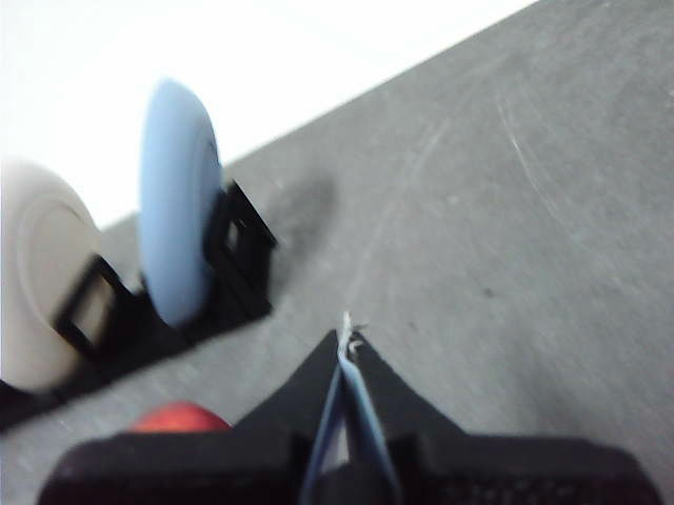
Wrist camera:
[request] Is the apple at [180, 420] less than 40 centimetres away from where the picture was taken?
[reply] Yep
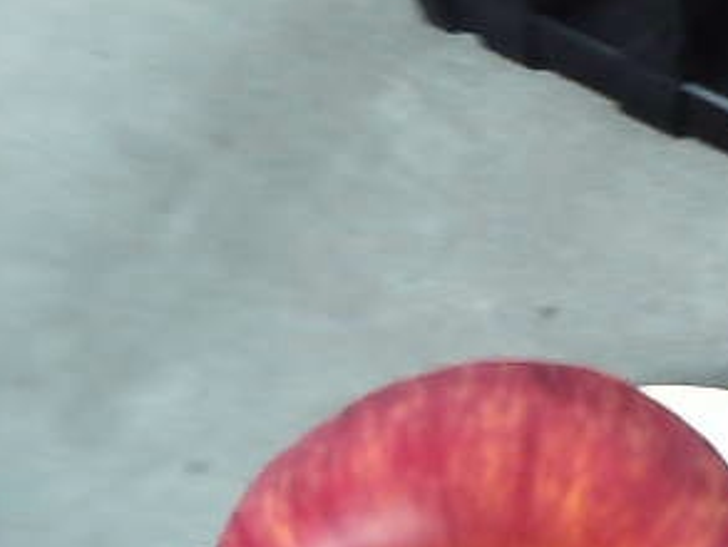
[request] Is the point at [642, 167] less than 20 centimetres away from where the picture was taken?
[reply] Nope
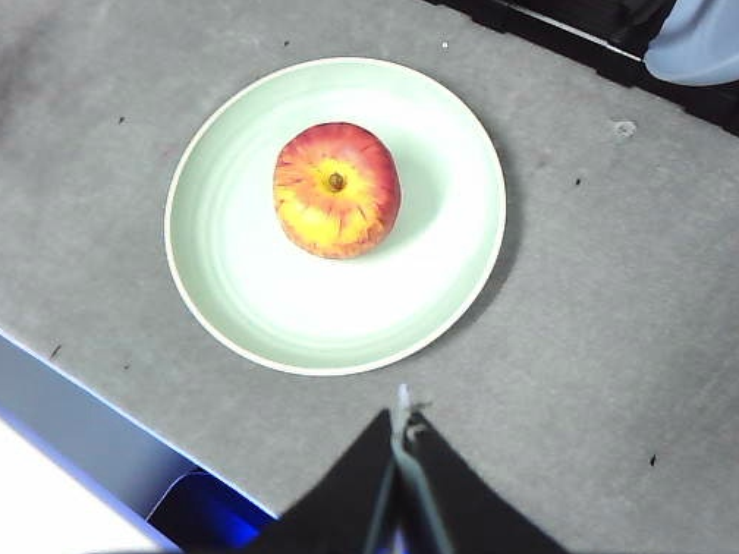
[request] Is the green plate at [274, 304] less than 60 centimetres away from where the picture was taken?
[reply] Yep
